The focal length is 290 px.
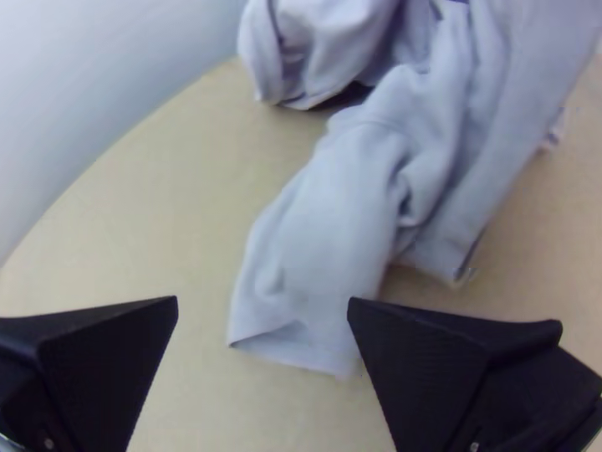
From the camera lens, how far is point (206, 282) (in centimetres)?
21.5

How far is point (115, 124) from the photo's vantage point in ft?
1.391

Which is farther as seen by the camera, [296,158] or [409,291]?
[296,158]

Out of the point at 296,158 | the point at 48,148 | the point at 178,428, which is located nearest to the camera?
the point at 178,428

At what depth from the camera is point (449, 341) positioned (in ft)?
0.183

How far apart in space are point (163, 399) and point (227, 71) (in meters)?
0.384

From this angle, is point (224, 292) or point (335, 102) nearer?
point (224, 292)

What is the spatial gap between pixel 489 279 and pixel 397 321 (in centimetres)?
13.8

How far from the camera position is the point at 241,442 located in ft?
0.510

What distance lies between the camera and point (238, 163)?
260 millimetres

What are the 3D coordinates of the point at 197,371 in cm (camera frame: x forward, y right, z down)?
(18.5, -7.4, 10.8)

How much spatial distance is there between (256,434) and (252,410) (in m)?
0.019

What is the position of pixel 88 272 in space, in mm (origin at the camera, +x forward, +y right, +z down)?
(252, -232, 51)

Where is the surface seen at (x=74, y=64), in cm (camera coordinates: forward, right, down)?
(29.9, -34.8, -26.7)

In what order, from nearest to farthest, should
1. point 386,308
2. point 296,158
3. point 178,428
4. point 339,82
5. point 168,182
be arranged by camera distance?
point 386,308, point 178,428, point 339,82, point 296,158, point 168,182

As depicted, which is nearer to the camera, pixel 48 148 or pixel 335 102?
pixel 335 102

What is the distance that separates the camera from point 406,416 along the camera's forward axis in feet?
0.219

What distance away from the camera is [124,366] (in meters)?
0.061

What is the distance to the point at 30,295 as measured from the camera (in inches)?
10.41

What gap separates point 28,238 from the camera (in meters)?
0.322

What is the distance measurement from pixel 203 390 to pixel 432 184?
0.654 feet

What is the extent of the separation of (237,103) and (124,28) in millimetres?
264

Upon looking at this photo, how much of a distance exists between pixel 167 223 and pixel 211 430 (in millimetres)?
186
